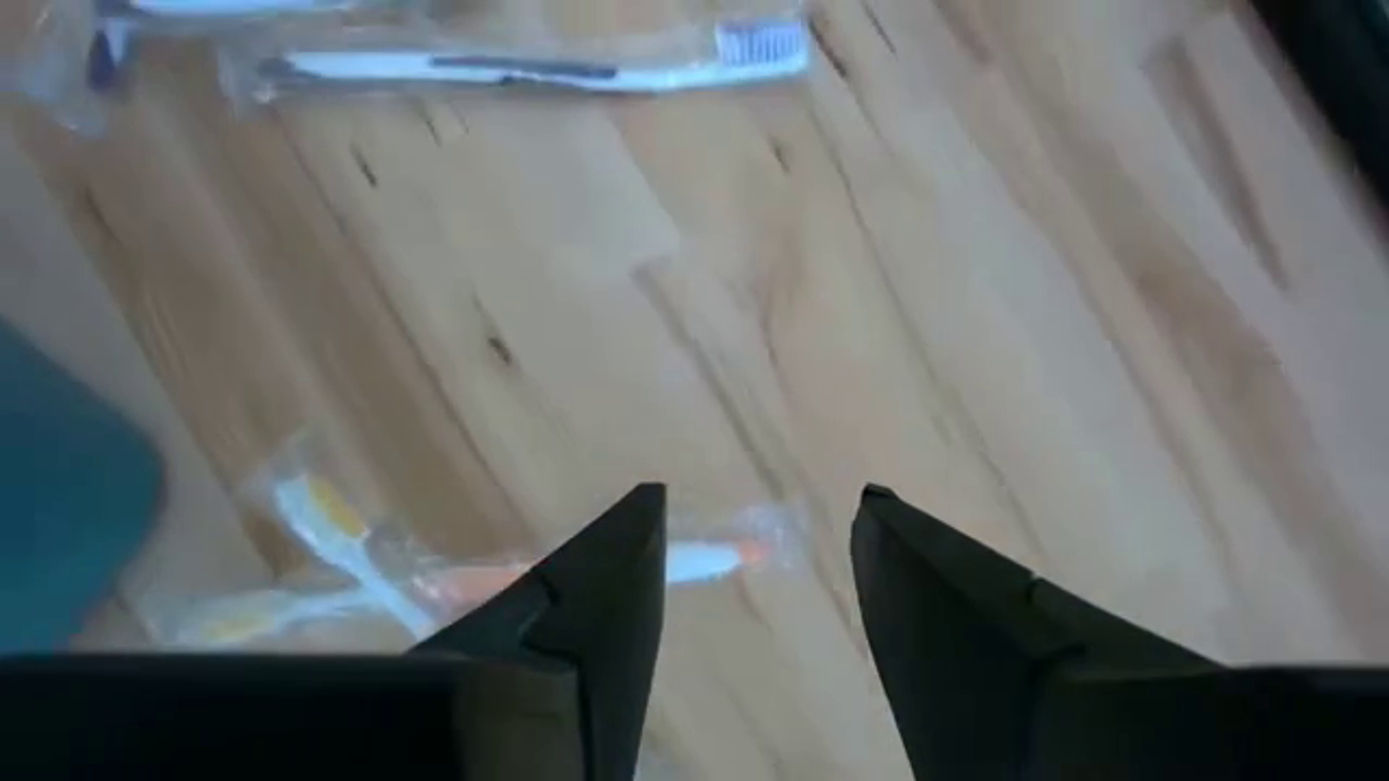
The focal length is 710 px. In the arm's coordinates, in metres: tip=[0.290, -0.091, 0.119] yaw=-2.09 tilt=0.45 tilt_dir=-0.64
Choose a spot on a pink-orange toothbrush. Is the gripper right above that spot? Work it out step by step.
Pink-orange toothbrush: at (699, 562)
Where the gripper would land: (706, 480)
Error right in the picture ≈ -0.002 m
Error up in the picture ≈ -0.028 m
Picture right, in the arm's axes = (cos(yaw), sin(yaw)) = (cos(-2.09), sin(-2.09)) = (-0.496, -0.868)
Picture up, in the arm's axes = (-sin(yaw), cos(yaw)) = (0.868, -0.496)
Move = error right × picture right + error up × picture up = -0.002 × (-0.496, -0.868) + (-0.028) × (0.868, -0.496) = (-0.023, 0.016) m
New position = tip + move = (0.290, -0.091) + (-0.023, 0.016) = (0.267, -0.075) m
Length of the move = √((-0.023)² + 0.016²) = 0.028 m
Lined up (within 0.02 m)? 0.028 ≥ 0.02, so no
